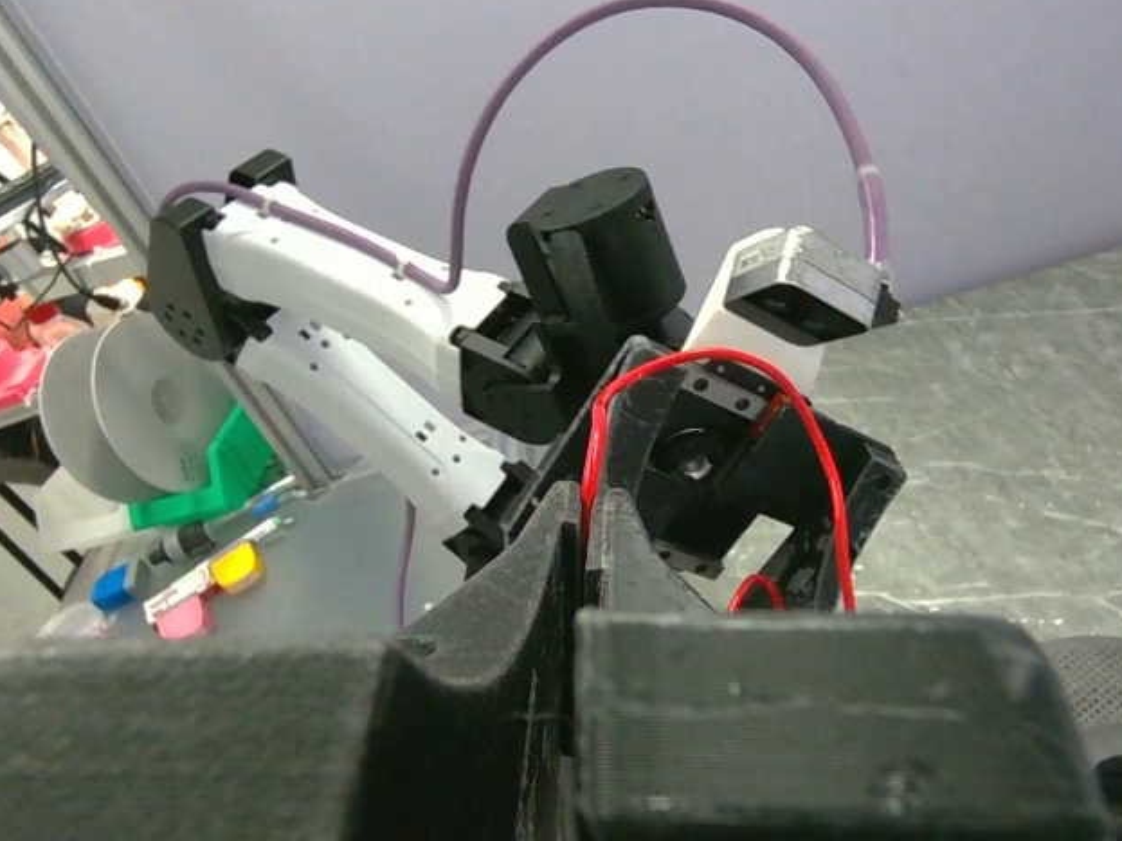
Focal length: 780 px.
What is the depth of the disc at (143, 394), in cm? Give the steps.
Real size ≈ 14.6 cm
Opposite edges: (95, 355), (206, 447)
Size in pixels = √((206 - 95)² + (447 - 355)²) = 144 px
Depth = focal length × real size / size in pixels = 780 × 14.6 / 144 = 79.1 cm
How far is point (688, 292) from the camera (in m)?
0.834
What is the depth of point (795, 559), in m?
0.324
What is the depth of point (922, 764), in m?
0.030
